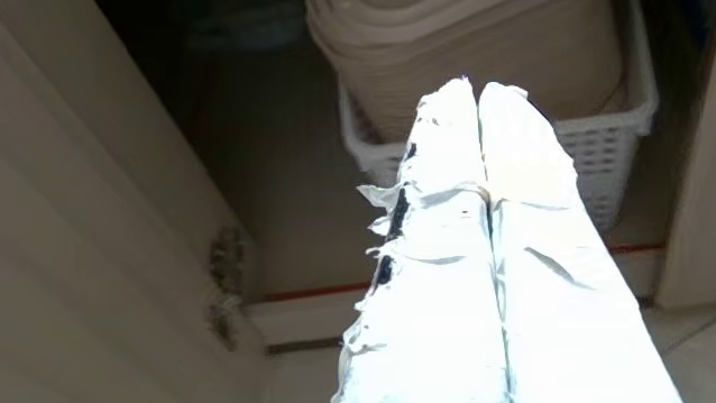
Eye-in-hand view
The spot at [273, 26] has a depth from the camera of 99 cm.
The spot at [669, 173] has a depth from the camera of 72 cm.
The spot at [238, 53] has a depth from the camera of 100 cm.
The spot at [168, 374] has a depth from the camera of 57 cm.
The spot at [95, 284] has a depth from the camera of 49 cm.
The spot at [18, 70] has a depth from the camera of 43 cm.
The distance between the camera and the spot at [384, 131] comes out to 63 cm.
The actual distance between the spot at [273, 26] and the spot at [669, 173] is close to 55 cm.
